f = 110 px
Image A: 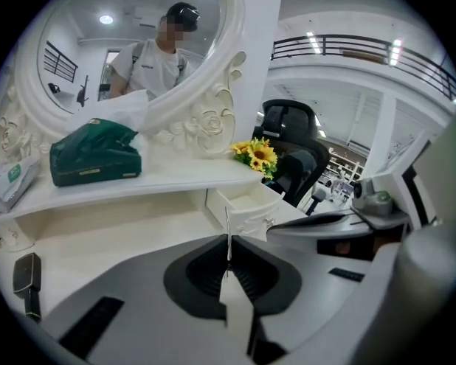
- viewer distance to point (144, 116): 0.138 m
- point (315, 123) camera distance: 0.375 m
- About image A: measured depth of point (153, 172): 0.176 m
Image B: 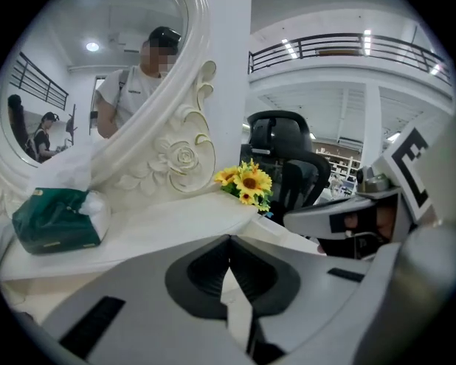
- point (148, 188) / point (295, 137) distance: 0.485 m
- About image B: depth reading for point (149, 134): 0.158 m
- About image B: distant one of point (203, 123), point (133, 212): point (203, 123)
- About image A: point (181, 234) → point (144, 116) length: 0.213 m
